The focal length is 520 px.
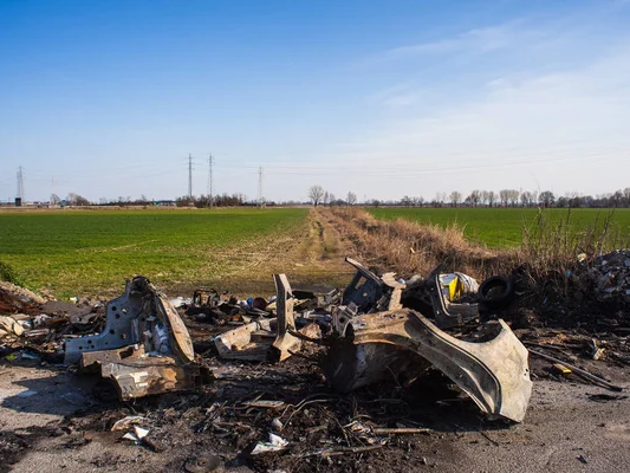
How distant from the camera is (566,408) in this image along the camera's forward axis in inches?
220

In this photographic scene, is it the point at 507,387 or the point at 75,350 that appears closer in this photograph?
the point at 507,387

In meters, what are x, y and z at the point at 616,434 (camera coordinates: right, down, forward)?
(2.86, 1.88, 4.92)

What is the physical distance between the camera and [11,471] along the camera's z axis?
4182mm

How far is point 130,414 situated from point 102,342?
208cm

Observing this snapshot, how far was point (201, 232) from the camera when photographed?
42.7 metres

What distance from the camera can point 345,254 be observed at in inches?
953

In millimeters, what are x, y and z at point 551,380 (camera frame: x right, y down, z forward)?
(2977, 1809, 6552)

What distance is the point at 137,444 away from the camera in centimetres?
468

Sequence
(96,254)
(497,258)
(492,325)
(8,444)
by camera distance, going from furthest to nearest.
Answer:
1. (96,254)
2. (497,258)
3. (492,325)
4. (8,444)

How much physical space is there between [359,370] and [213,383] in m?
1.80

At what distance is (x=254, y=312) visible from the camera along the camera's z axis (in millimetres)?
9747

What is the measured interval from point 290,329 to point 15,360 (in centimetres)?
385

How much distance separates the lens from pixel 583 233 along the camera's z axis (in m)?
11.4

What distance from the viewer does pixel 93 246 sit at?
29.7 metres

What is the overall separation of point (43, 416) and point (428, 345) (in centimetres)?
391

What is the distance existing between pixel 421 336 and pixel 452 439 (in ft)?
3.14

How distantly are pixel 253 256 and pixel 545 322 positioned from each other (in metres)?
16.0

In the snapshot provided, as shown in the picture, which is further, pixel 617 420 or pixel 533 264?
pixel 533 264

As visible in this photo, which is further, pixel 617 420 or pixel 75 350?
pixel 75 350

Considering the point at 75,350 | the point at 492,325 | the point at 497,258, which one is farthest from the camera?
the point at 497,258

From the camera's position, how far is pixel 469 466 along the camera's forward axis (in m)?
4.27

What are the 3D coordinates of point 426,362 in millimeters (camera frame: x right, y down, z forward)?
(1132, 1283, 5321)
